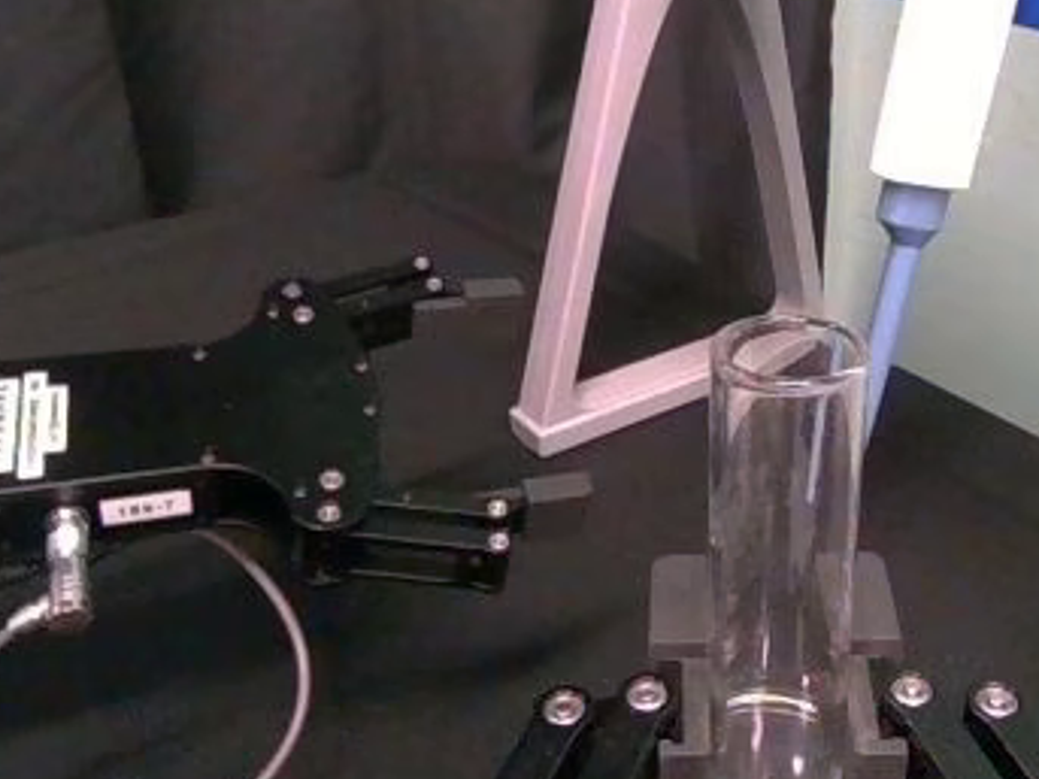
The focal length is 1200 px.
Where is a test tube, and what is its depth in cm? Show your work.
Position in the image: (761, 565)
Edges: (710, 574), (852, 574)
Size in the image = 852 − 710 = 142 px
True size ≈ 1.7 cm
Depth = focal length × true size ÷ size in the image = 1200 × 1.7 ÷ 142 = 14.4 cm
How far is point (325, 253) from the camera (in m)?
0.665
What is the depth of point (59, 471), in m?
0.284
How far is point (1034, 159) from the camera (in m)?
0.825
